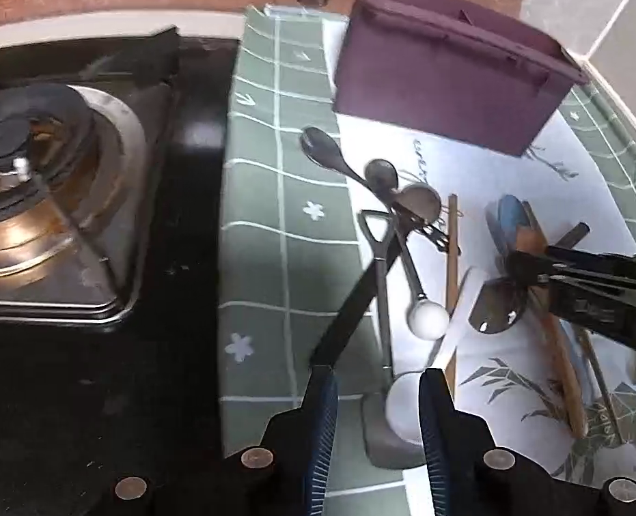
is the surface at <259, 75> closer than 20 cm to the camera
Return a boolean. False
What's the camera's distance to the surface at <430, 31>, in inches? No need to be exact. Its depth is about 10 in.
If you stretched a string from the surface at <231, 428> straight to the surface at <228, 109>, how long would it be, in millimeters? That's roughly 220 mm.
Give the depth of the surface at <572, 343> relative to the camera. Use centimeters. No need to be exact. About 25 cm.
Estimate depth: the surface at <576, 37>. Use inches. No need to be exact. Roughly 17 in.
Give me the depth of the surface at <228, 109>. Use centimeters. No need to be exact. It's about 29 cm away.
